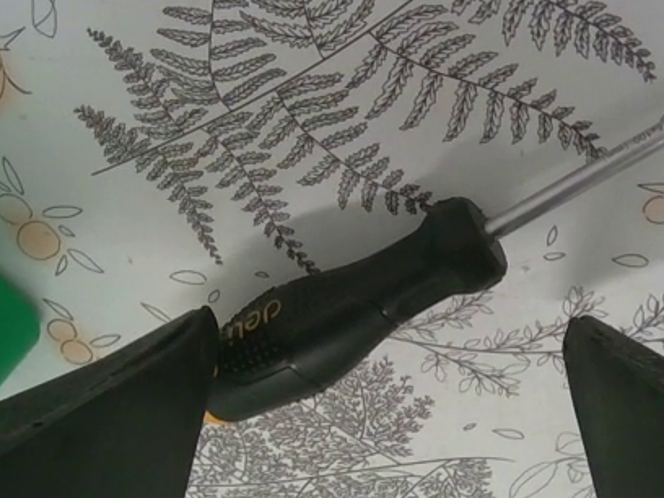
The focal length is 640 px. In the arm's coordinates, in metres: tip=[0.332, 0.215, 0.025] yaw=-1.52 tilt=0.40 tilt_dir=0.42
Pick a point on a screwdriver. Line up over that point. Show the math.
Screwdriver: pixel (345, 316)
Spot straight below the gripper: (388, 328)
Error right in the image: about -0.009 m
Error up in the image: about 0.005 m
Image right, in the arm's axes = (cos(yaw), sin(yaw)) = (cos(-1.52), sin(-1.52)) = (0.051, -0.999)
Image up, in the arm's axes = (-sin(yaw), cos(yaw)) = (0.999, 0.051)
Move = error right * image right + error up * image up = -0.009 * (0.051, -0.999) + 0.005 * (0.999, 0.051) = (0.005, 0.009) m
Goal = tip + move = (0.332, 0.215) + (0.005, 0.009) = (0.337, 0.224) m
Length of the move = sqrt(0.005^2 + 0.009^2) = 0.010 m
Lined up before moving (within 0.02 m)? 0.010 < 0.02, so yes
